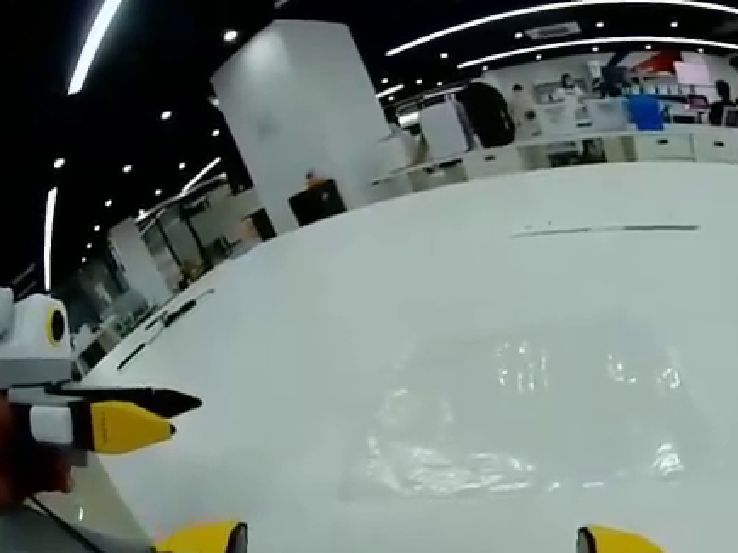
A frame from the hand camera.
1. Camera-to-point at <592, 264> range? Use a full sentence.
From the look of it, the point at <592, 264> is 366 mm from the camera.
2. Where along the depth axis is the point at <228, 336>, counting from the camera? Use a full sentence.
In this image, the depth of the point at <228, 336> is roughly 624 mm.
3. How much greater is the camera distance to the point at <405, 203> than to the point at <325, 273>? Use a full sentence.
Along the optical axis, the point at <405, 203> is offset behind the point at <325, 273> by 428 mm.
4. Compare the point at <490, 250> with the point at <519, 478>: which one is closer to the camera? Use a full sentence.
Between the point at <490, 250> and the point at <519, 478>, the one that comes first in depth is the point at <519, 478>.
